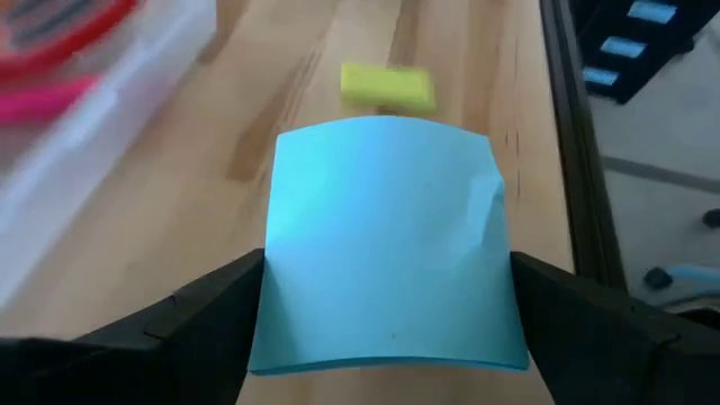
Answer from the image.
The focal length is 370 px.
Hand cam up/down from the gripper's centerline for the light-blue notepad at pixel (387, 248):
up
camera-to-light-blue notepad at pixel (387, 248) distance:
3.4 inches
